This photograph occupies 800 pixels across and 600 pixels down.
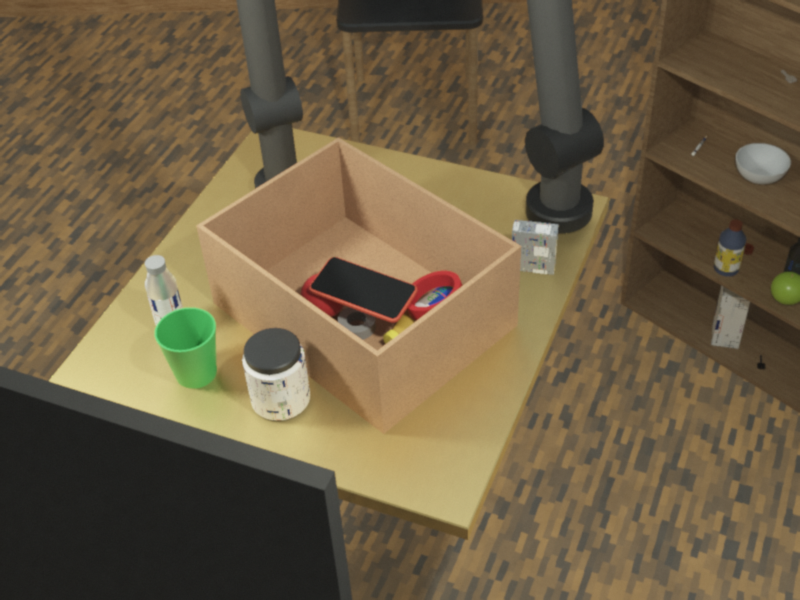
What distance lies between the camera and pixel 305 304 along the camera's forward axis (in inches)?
63.67

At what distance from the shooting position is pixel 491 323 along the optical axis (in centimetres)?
173.7

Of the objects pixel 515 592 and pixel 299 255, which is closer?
pixel 299 255

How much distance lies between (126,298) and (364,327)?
16.30 inches

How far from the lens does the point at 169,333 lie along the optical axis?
5.671ft

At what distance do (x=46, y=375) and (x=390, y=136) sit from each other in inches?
53.70

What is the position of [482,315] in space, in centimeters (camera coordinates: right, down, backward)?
(12.4, 2.3, -170.3)

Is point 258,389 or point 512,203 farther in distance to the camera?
point 512,203

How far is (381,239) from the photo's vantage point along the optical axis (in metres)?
1.96

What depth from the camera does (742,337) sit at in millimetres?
3017

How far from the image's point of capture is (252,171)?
83.13 inches

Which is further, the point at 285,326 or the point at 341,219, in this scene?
the point at 341,219

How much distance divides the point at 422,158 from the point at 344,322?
1.510 feet

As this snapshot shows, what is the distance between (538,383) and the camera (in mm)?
2949

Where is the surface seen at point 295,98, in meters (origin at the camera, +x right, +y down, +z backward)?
(-0.175, -0.338, -1.903)

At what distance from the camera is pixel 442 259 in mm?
1848

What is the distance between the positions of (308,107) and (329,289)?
2.20 metres
